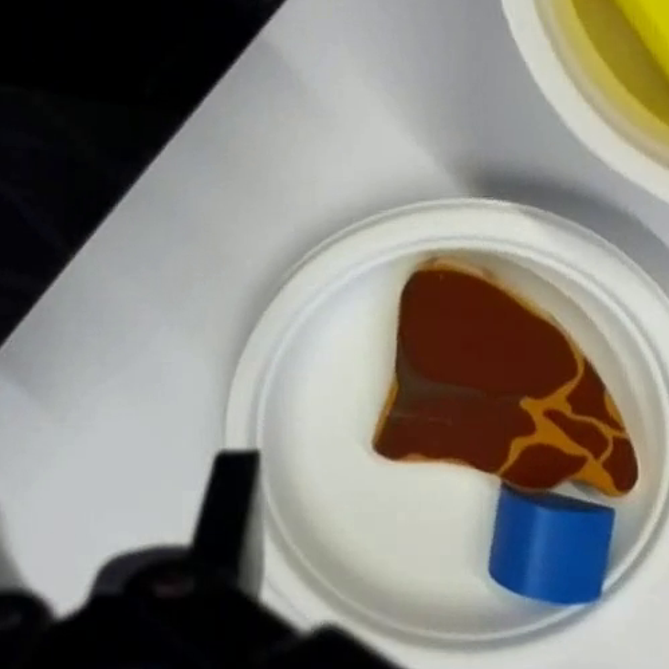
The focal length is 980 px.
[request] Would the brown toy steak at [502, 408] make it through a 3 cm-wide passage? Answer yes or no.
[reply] No
